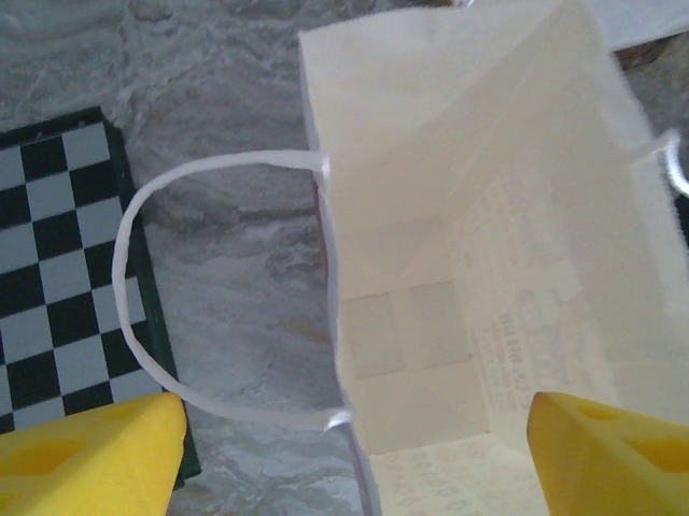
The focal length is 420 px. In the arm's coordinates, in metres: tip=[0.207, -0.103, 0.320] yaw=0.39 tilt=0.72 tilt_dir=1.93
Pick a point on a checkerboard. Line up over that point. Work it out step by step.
Checkerboard: at (55, 280)
Where the gripper would land: (352, 407)
Error right in the picture ≈ -0.256 m
Error up in the picture ≈ 0.090 m
Picture right, in the arm's axes = (cos(yaw), sin(yaw)) = (cos(0.39), sin(0.39)) = (0.925, 0.380)
Picture up, in the arm's axes = (-sin(yaw), cos(yaw)) = (-0.380, 0.925)
Move = error right × picture right + error up × picture up = -0.256 × (0.925, 0.380) + 0.090 × (-0.380, 0.925) = (-0.271, -0.014) m
Goal = tip + move = (0.207, -0.103) + (-0.271, -0.014) = (-0.064, -0.117) m
Distance to move = √((-0.271)² + (-0.014)²) = 0.271 m
Lined up to begin with (within 0.02 m)? 0.271 ≥ 0.02, so no
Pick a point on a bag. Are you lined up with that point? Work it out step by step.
Bag: at (483, 216)
Where the gripper would land: (352, 407)
Error right in the picture ≈ 0.097 m
Error up in the picture ≈ 0.121 m
Picture right, in the arm's axes = (cos(yaw), sin(yaw)) = (cos(0.39), sin(0.39)) = (0.925, 0.380)
Picture up, in the arm's axes = (-sin(yaw), cos(yaw)) = (-0.380, 0.925)
Move = error right × picture right + error up × picture up = 0.097 × (0.925, 0.380) + 0.121 × (-0.380, 0.925) = (0.044, 0.149) m
Goal = tip + move = (0.207, -0.103) + (0.044, 0.149) = (0.251, 0.046) m
Distance to move = √(0.044² + 0.149²) = 0.155 m
Lined up (within 0.02 m)? 0.155 ≥ 0.02, so no
